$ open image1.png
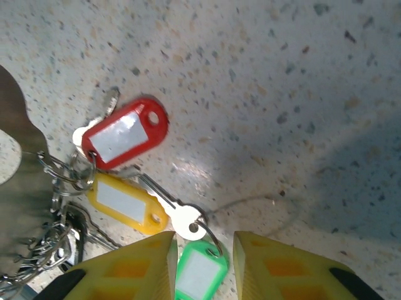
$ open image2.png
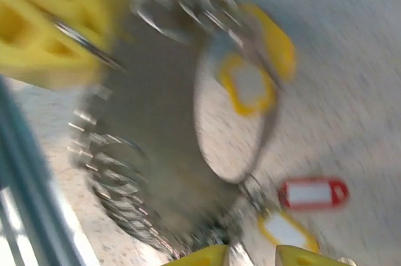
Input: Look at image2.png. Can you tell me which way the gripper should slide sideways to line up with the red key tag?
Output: Right
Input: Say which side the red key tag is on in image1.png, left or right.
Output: Left
